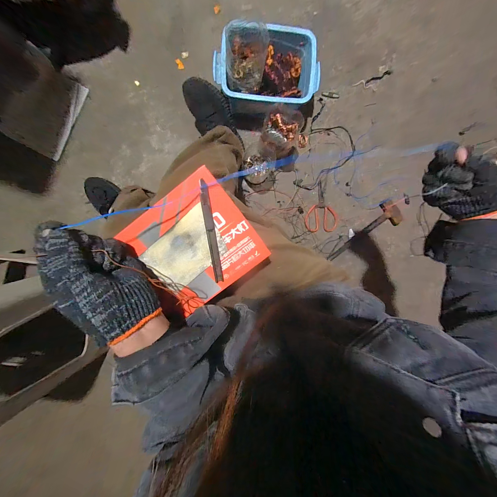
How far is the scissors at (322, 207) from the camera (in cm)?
79.4
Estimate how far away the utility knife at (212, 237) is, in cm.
28.0
